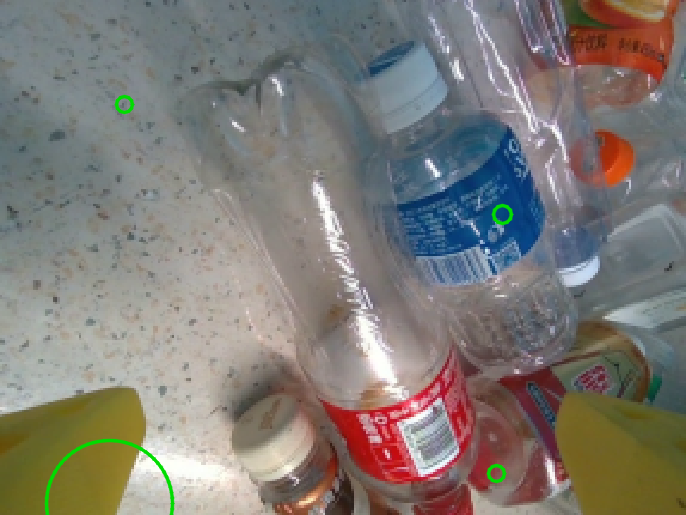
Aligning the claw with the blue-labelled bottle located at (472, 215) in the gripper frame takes 4.4 cm to the right and 1.7 cm up.
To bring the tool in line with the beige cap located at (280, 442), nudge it left.
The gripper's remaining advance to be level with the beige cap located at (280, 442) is 4.1 cm.
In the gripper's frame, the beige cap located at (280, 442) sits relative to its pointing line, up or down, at 6.2 cm down.
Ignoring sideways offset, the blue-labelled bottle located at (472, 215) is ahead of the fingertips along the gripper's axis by 7.6 cm.
